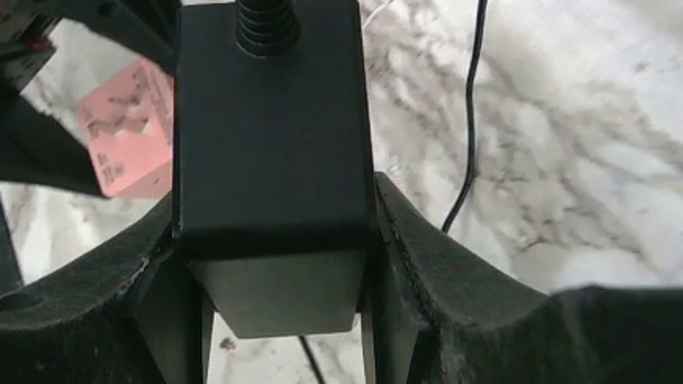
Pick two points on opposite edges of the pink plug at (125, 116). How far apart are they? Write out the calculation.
True span ≈ 6.7 cm
Opposite edges: (125, 69), (125, 195)
Span in the image = 195 - 69 = 126 px
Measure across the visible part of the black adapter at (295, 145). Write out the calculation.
True span ≈ 3.0 cm
Opposite edges: (174, 154), (369, 140)
Span in the image = √((369 - 174)² + (154 - 140)²) = 196 px
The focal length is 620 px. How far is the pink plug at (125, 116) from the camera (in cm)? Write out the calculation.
Depth = focal length × true span / span in the image = 620 × 6.7 / 126 = 33.0 cm
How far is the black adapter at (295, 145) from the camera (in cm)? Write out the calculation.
Depth = focal length × true span / span in the image = 620 × 3.0 / 196 = 9.5 cm
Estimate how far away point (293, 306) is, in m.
0.12
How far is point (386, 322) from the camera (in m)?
0.09
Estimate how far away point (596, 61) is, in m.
0.28
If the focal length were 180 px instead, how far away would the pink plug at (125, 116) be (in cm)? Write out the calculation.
Depth = focal length × true span / span in the image = 180 × 6.7 / 126 = 9.6 cm
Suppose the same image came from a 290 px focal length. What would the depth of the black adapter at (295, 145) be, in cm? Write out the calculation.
Depth = focal length × true span / span in the image = 290 × 3.0 / 196 = 4.4 cm
